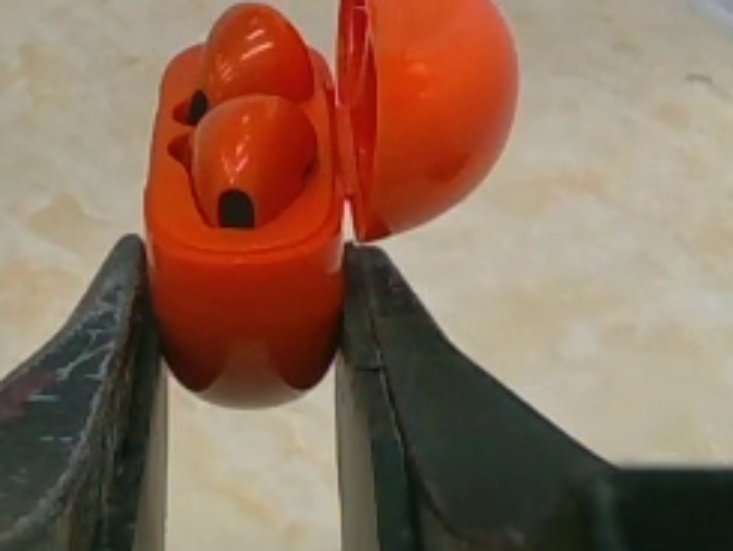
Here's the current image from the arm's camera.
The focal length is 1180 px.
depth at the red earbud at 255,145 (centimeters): 11.5
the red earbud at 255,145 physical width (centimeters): 1.2
